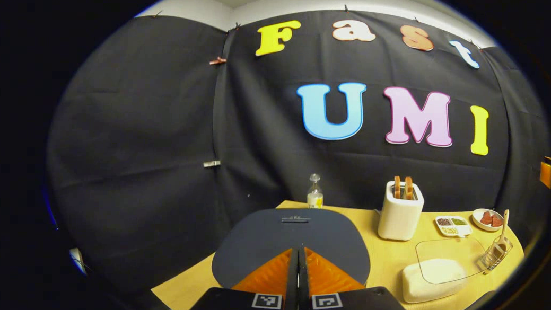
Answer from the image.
Prompt: Work out how far the rice cooker at pixel (290, 237) is from the camera's viewpoint. Report lengths in cm. Round it. Answer in a sentence.
Response: From where the picture was taken, the rice cooker at pixel (290, 237) is about 19 cm away.

Prompt: What distance separates point (213, 127) from the camera? Report lengths in cm. Round it. Answer in a sentence.
Response: From the viewpoint of this photo, point (213, 127) is 94 cm away.

Prompt: If you measured straight from the rice cooker at pixel (290, 237) to point (253, 182) with a ruler, what would you get? Report lengths in cm. Round it. Answer in a sentence.
Response: The estimated distance from point (253, 182) to the rice cooker at pixel (290, 237) is 75 cm.

